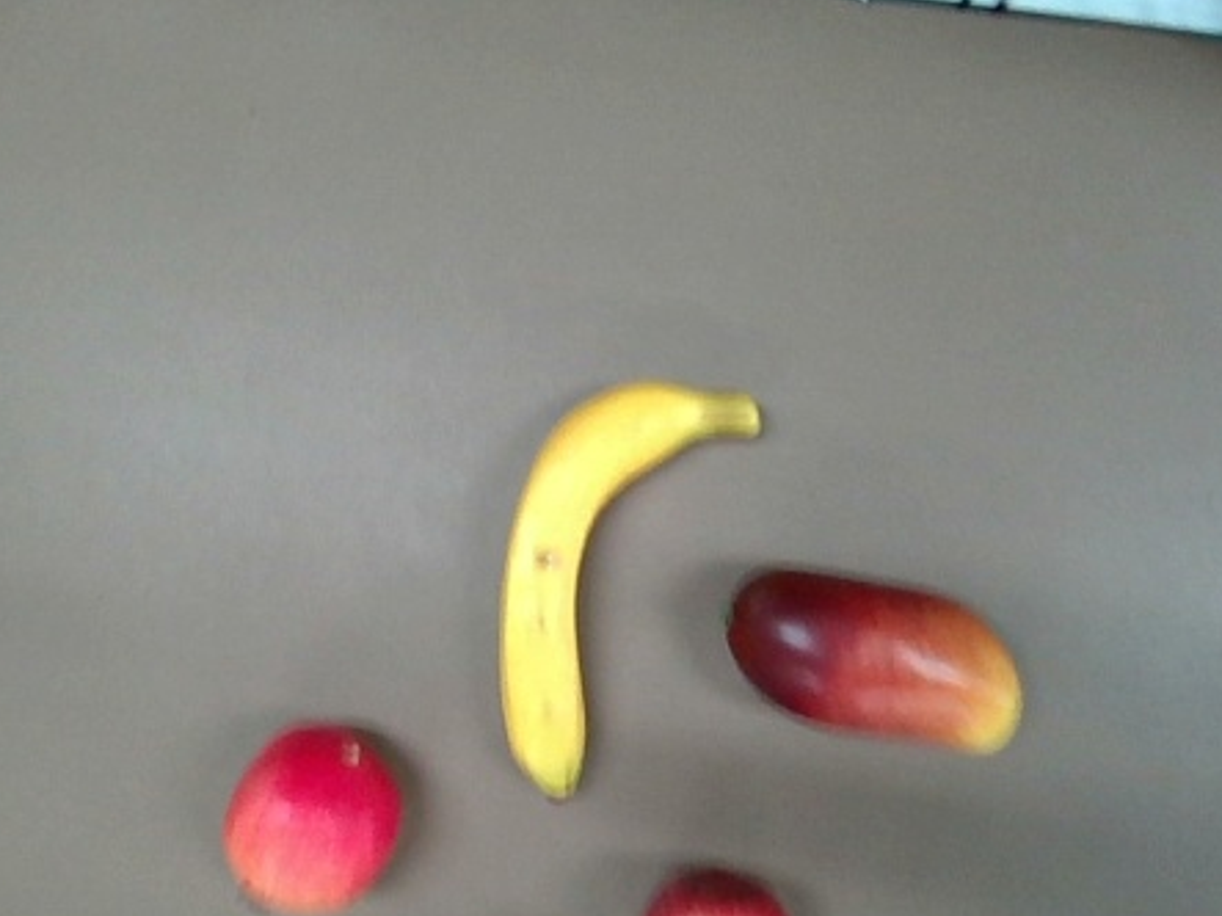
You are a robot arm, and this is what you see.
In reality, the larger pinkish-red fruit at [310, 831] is 0.073 meters wide.
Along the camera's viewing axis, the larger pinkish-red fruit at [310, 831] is 0.444 meters out.
